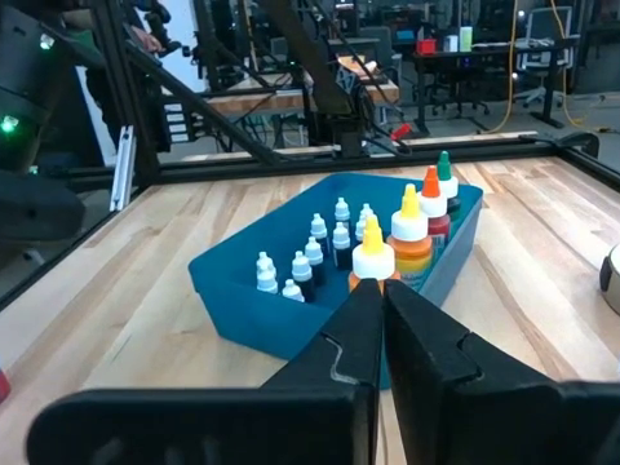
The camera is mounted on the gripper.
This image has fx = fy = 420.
- Would you say pixel (297, 233) lies more than 60 cm from where the camera is?
Options: No | Yes
- No
- I want to know how far pixel (393, 204) is from the camera.
Options: 47.0 cm | 24.8 cm
- 47.0 cm
- Find how much deeper pixel (437, 103) is than pixel (585, 359) in this image.
Options: 209.3 cm | 318.5 cm
- 318.5 cm
- How much further from the lens than pixel (240, 377) is pixel (355, 98)?
Options: 60.1 cm | 37.4 cm | 96.6 cm
- 37.4 cm
- Roughly how far is pixel (619, 49) from pixel (585, 359) in the actual scene?
Options: 450.7 cm | 285.4 cm
- 450.7 cm
- Q: distance between pixel (297, 233) and pixel (393, 204)?
Options: 25.3 cm | 5.8 cm | 2.7 cm | 12.1 cm
- 12.1 cm
- Tell me the distance between the camera and pixel (619, 49).
Options: 692.7 cm | 352.8 cm
- 352.8 cm
- Roughly how far is pixel (240, 377) from pixel (355, 98) in the actual scene?
Options: 112.3 cm | 51.1 cm
- 51.1 cm
